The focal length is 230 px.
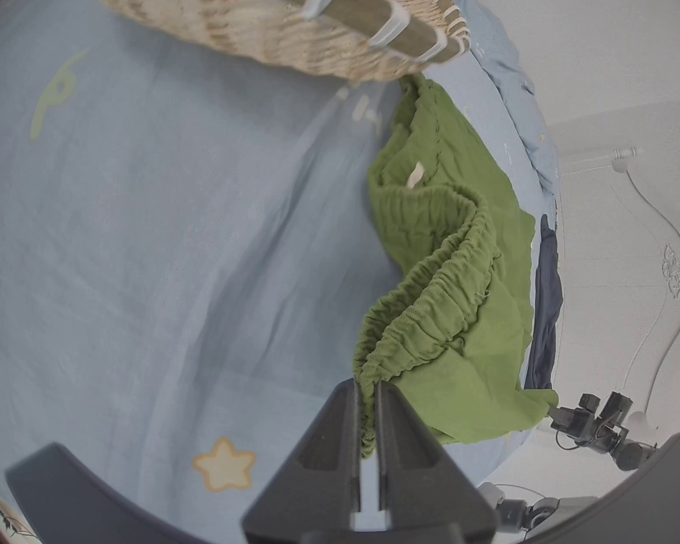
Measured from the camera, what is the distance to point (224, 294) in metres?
0.104

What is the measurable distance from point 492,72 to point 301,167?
2.039ft

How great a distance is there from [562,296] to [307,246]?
1048 millimetres

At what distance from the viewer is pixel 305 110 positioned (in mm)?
122

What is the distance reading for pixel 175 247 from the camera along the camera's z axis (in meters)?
0.092

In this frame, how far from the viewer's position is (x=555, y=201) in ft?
2.583

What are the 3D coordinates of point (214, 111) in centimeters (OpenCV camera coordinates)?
(-6.9, -8.3, 9.6)

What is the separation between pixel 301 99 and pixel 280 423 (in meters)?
0.195

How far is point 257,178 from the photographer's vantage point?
111 millimetres

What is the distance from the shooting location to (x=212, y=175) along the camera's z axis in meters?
0.099

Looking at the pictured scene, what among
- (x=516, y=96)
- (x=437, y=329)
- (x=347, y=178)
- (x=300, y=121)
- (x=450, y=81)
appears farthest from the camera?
(x=516, y=96)

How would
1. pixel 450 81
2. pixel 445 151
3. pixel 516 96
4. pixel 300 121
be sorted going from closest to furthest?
pixel 300 121 < pixel 445 151 < pixel 450 81 < pixel 516 96

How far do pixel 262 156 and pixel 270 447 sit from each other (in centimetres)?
16.4

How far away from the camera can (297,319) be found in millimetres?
125

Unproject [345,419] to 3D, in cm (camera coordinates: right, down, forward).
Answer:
(0.1, 4.8, 6.6)

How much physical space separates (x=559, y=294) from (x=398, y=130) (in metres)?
0.980

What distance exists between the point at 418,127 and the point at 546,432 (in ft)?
3.596

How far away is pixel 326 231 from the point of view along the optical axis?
135 mm

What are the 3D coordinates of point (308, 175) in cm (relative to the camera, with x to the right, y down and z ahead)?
(-1.9, -5.6, 12.7)

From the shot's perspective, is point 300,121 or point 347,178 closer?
point 300,121

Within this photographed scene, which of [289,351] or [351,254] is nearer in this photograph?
[289,351]

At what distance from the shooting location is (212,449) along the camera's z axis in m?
0.094

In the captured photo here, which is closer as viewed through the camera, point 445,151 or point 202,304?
point 202,304
